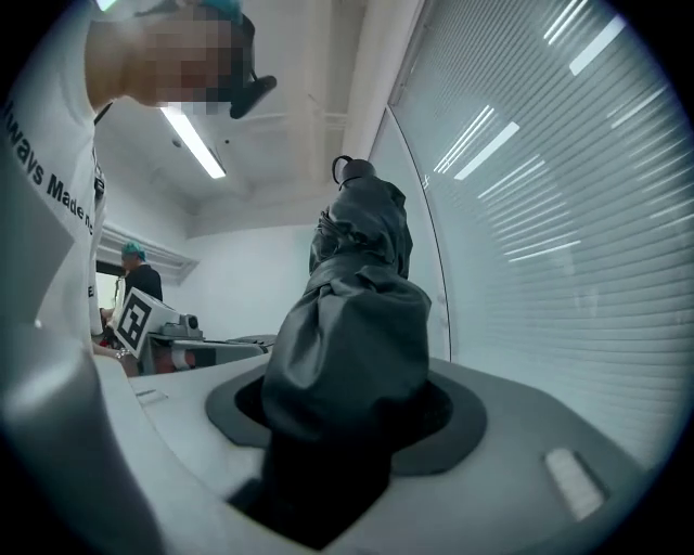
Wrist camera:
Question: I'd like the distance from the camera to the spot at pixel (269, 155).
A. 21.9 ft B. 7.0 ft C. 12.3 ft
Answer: B. 7.0 ft

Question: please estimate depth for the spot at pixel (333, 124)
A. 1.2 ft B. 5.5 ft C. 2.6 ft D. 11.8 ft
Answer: B. 5.5 ft

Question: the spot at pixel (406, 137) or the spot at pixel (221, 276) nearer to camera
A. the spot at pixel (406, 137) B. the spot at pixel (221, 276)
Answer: A. the spot at pixel (406, 137)

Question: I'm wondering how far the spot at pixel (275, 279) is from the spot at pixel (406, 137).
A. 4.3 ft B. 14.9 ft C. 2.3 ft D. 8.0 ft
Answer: D. 8.0 ft

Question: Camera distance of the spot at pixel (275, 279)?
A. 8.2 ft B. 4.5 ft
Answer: A. 8.2 ft

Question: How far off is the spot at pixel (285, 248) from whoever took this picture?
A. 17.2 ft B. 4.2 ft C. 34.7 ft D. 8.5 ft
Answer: D. 8.5 ft

